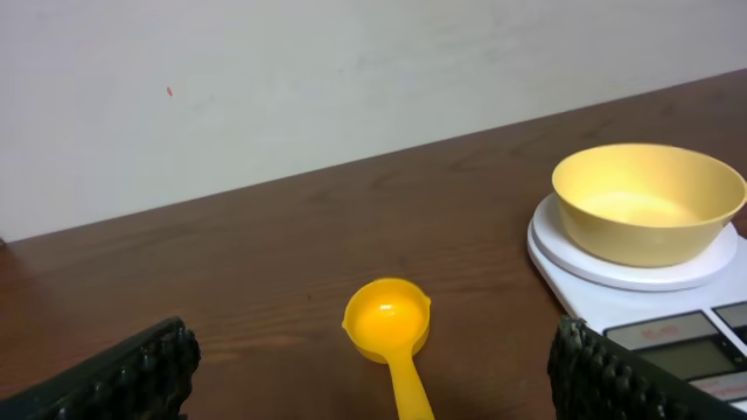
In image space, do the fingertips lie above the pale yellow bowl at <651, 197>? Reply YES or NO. NO.
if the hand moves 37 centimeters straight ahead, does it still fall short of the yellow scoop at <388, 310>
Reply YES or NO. NO.
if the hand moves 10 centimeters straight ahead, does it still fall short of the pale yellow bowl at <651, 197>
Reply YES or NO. YES.
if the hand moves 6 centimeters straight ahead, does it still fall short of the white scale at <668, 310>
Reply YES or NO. YES.
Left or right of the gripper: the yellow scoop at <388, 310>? Right.
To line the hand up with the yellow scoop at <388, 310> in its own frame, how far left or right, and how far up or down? 10 millimeters to the right, 137 millimeters down.
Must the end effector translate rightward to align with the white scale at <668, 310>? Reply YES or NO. YES.
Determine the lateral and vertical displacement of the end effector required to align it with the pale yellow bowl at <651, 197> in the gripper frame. 230 millimeters to the right, 56 millimeters down.
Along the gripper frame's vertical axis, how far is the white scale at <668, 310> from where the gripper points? 98 millimeters down.
